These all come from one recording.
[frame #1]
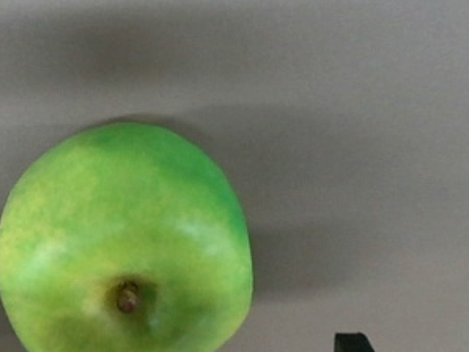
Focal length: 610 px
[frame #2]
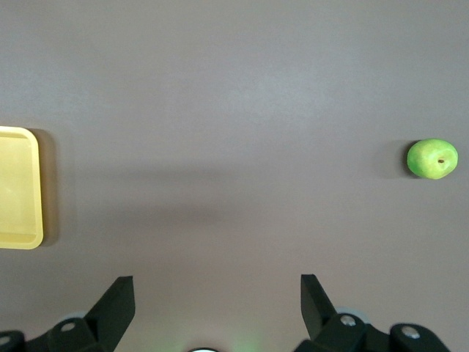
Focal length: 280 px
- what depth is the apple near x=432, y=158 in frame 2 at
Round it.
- 0.54 m
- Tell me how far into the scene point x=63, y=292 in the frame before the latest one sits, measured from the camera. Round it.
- 0.17 m
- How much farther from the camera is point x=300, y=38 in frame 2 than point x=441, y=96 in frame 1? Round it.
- 0.33 m
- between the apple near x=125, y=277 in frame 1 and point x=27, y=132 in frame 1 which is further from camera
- point x=27, y=132 in frame 1
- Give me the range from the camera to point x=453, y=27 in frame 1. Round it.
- 0.23 m
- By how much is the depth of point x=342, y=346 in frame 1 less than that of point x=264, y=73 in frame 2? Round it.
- 0.43 m
